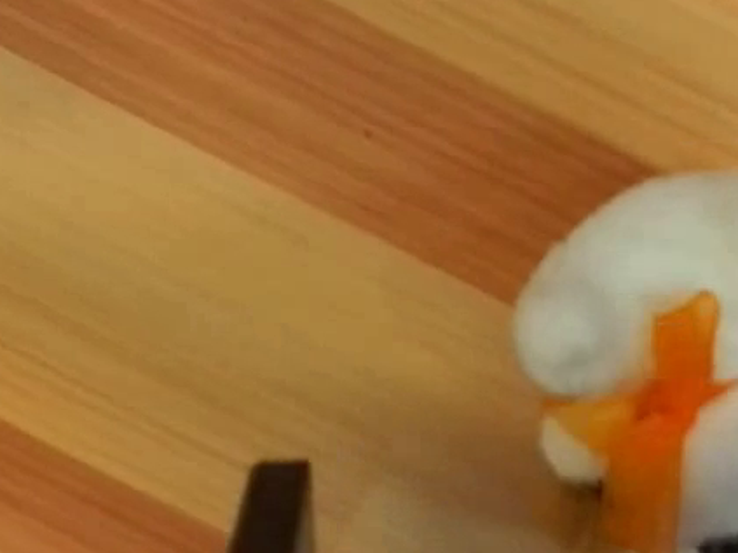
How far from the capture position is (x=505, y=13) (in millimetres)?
223

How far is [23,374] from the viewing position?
9.75 inches

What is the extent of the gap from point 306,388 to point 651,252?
0.071 metres

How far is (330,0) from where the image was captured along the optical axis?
8.91 inches

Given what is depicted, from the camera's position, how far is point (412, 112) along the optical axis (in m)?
0.228

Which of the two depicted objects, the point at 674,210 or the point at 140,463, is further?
the point at 140,463

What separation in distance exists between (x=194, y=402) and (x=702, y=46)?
0.113m

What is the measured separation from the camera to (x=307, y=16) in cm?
22.7

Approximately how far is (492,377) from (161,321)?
0.205ft

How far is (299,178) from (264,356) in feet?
0.112

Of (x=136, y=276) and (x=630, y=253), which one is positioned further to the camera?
(x=136, y=276)

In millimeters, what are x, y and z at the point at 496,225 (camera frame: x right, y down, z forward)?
(23, -9, 229)

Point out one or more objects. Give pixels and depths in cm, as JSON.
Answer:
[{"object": "wooden counter", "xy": [154, 210], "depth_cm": 23.7}, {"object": "white doll", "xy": [703, 262], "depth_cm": 20.9}]

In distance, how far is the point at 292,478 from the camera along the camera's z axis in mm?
148

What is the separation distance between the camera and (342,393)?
0.786 feet

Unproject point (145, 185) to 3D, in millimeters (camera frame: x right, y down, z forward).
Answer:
(-40, -16, 237)

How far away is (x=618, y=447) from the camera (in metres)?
0.213
